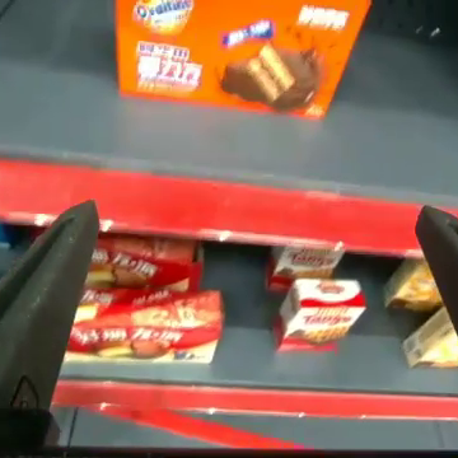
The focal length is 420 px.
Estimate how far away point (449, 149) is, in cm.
37.1
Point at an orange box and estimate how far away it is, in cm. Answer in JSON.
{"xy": [248, 55], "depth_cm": 32.4}
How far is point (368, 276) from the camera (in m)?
0.785
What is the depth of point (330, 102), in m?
0.356
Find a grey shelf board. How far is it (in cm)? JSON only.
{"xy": [403, 145], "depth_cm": 36.3}
